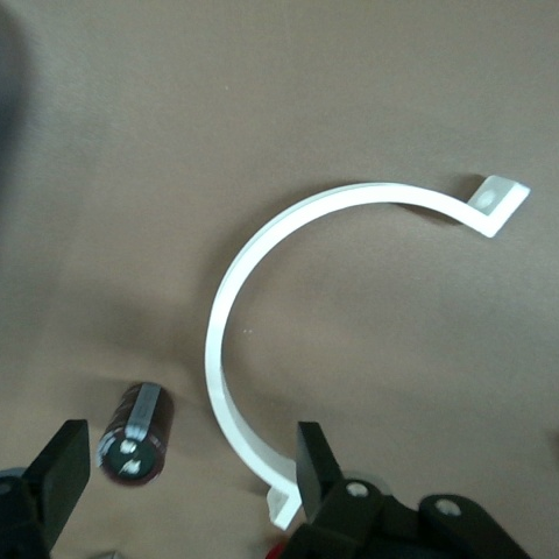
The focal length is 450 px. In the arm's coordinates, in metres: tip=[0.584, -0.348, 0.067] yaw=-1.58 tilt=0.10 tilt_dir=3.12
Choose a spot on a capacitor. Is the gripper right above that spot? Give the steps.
Capacitor: at (136, 434)
Spot straight below the gripper: (200, 379)
Gap right in the picture ≈ -0.026 m
Gap up in the picture ≈ -0.007 m
Picture right, in the arm's axes = (cos(yaw), sin(yaw)) = (cos(-1.58), sin(-1.58)) = (-0.009, -1.000)
Picture up, in the arm's axes = (-sin(yaw), cos(yaw)) = (1.000, -0.009)
Move = gap right * picture right + gap up * picture up = -0.026 * (-0.009, -1.000) + (-0.007) * (1.000, -0.009) = (-0.007, 0.026) m
Target = tip + move = (0.584, -0.348) + (-0.007, 0.026) = (0.577, -0.322) m
Distance to move = sqrt((-0.007)^2 + 0.026^2) = 0.027 m
Lined up (within 0.02 m)? 0.027 >= 0.02, so no
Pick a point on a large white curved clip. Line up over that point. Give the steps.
Large white curved clip: at (214, 351)
Spot straight below the gripper: (200, 379)
Gap right in the picture ≈ 0.008 m
Gap up in the picture ≈ 0.023 m
Picture right, in the arm's axes = (cos(yaw), sin(yaw)) = (cos(-1.58), sin(-1.58)) = (-0.009, -1.000)
Picture up, in the arm's axes = (-sin(yaw), cos(yaw)) = (1.000, -0.009)
Move = gap right * picture right + gap up * picture up = 0.008 * (-0.009, -1.000) + 0.023 * (1.000, -0.009) = (0.023, -0.008) m
Target = tip + move = (0.584, -0.348) + (0.023, -0.008) = (0.607, -0.356) m
Distance to move = sqrt(0.023^2 + (-0.008)^2) = 0.024 m
Lined up before moving (within 0.02 m)? 0.024 >= 0.02, so no
